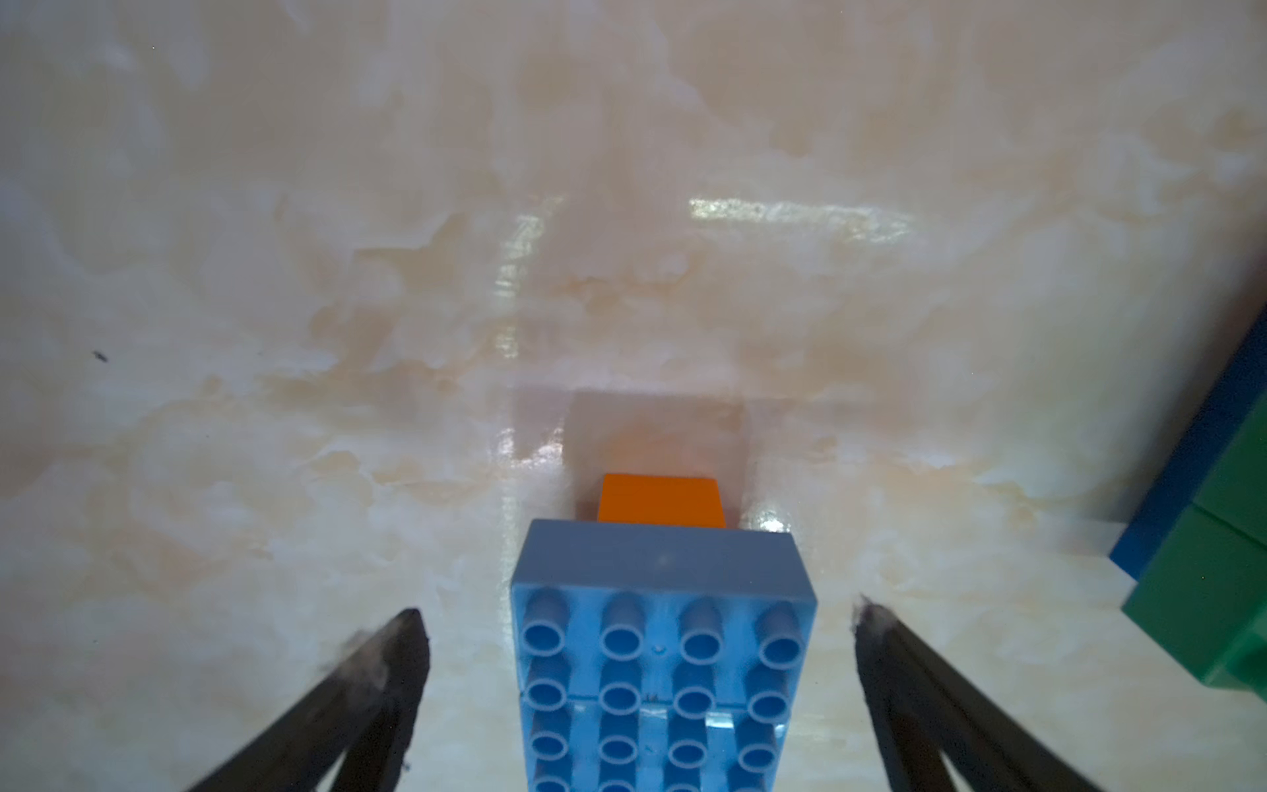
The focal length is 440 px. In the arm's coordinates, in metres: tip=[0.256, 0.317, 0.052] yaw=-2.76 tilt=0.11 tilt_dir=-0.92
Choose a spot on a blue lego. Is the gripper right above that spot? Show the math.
Blue lego: pixel (658, 658)
Where the gripper would land: (633, 643)
Gap right in the image: about 0.006 m
Gap up in the image: about 0.002 m
Image right, in the arm's axes = (cos(yaw), sin(yaw)) = (cos(-2.76), sin(-2.76)) = (-0.928, -0.372)
Image up, in the arm's axes = (-sin(yaw), cos(yaw)) = (0.372, -0.928)
Move = gap right * image right + gap up * image up = 0.006 * (-0.928, -0.372) + 0.002 * (0.372, -0.928) = (-0.005, -0.004) m
New position = tip + move = (0.256, 0.317) + (-0.005, -0.004) = (0.251, 0.313) m
Length of the move = sqrt((-0.005)^2 + (-0.004)^2) = 0.006 m
Lined up (within 0.02 m)? 0.006 < 0.02, so yes
